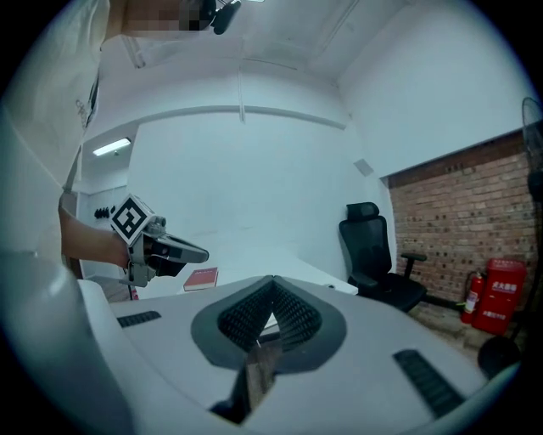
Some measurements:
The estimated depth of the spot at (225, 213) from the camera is eighty-seven centimetres.
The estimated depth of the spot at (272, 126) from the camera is one hundred three centimetres.
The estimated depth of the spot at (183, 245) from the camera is twenty-two centimetres.
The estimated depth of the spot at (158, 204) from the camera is seventy-four centimetres.
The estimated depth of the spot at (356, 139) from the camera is one hundred twenty centimetres.
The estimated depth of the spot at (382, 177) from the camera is one hundred ten centimetres.
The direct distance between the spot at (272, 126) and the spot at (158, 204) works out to one hundred fourteen centimetres.
